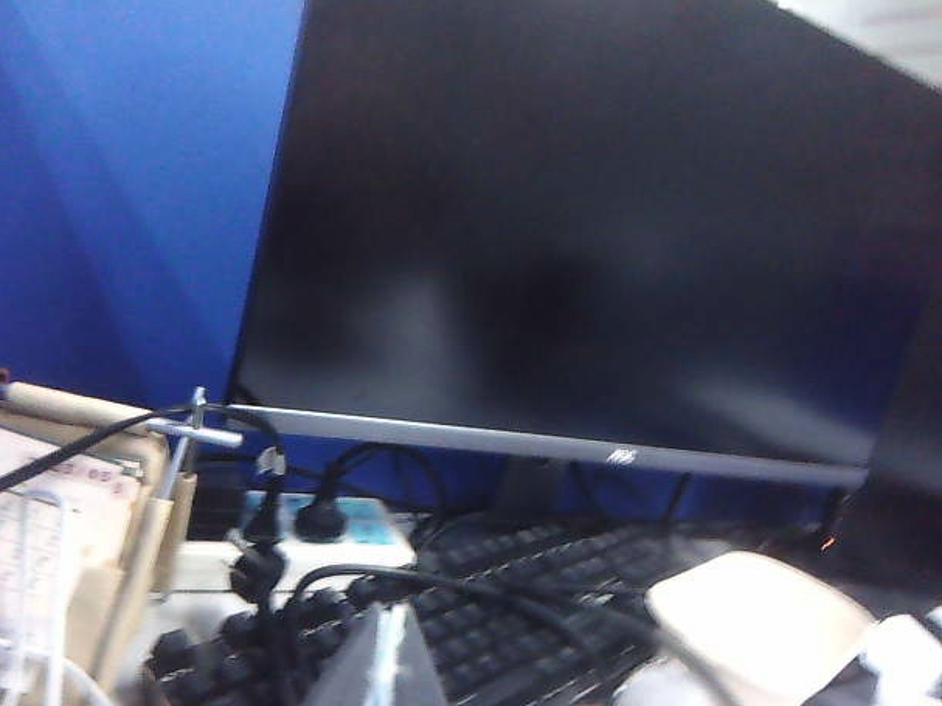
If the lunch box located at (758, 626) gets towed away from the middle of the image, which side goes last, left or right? Left
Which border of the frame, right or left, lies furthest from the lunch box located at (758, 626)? Left
